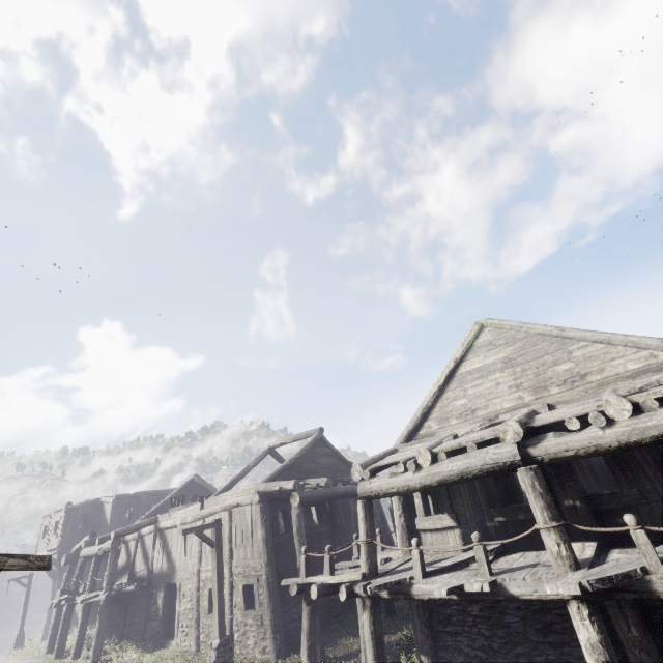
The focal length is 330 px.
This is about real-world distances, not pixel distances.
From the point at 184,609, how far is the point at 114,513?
14.3 metres

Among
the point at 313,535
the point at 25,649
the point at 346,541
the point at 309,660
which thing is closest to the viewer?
the point at 309,660

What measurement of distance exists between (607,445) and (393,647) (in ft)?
30.9

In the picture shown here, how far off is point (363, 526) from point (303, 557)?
2558 mm

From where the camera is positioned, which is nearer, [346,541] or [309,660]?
[309,660]

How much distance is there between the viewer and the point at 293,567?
1429 centimetres

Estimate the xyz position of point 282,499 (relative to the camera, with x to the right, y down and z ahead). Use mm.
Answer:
(-2327, 7962, 15680)

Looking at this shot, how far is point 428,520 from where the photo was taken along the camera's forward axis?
9844 millimetres

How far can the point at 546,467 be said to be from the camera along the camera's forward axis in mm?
8062

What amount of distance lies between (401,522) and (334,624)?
22.8 feet

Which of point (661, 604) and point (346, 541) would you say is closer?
point (661, 604)

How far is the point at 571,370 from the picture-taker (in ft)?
28.6

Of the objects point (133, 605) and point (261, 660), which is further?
point (133, 605)

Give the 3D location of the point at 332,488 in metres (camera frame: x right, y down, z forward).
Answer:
(0.02, 7.31, 15.45)

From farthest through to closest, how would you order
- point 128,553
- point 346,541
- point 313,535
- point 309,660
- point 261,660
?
point 128,553 → point 346,541 → point 313,535 → point 261,660 → point 309,660

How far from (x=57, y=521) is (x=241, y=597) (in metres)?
21.8

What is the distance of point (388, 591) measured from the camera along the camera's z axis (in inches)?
304

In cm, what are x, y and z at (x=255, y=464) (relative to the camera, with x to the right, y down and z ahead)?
(-479, 838, 2086)

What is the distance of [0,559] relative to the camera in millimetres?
3191

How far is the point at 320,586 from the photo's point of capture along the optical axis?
29.0 feet

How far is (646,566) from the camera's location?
528 centimetres

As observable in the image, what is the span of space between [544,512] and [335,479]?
42.7ft

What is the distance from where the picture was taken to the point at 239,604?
1361 cm
